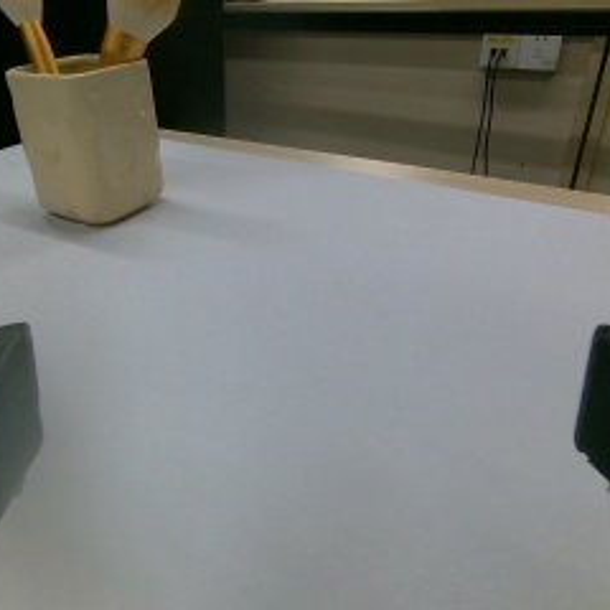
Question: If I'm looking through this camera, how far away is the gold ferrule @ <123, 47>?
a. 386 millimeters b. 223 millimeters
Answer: a

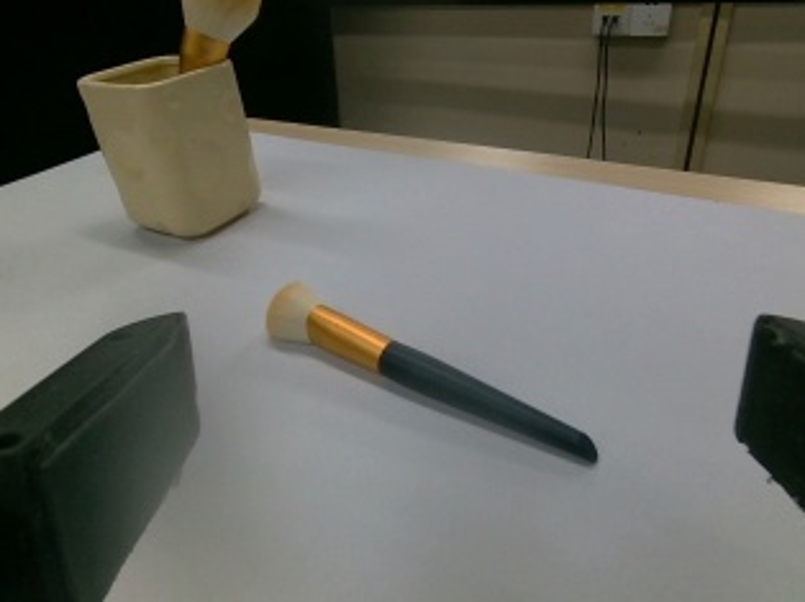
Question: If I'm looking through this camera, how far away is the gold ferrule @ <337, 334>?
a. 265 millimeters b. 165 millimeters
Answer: a

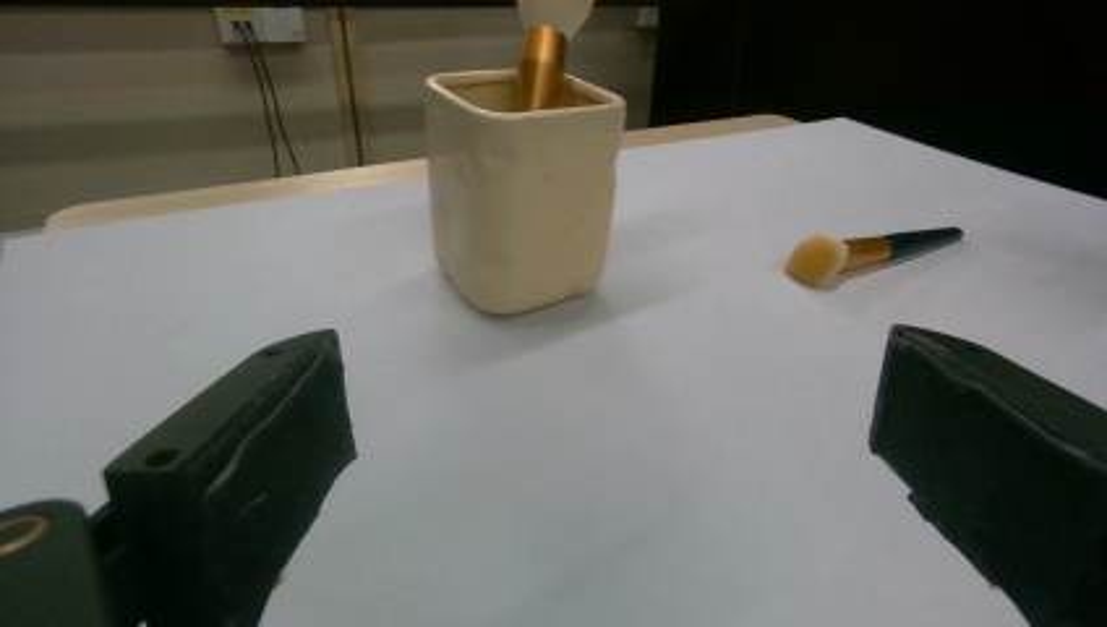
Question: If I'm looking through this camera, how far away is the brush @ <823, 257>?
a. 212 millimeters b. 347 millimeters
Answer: b

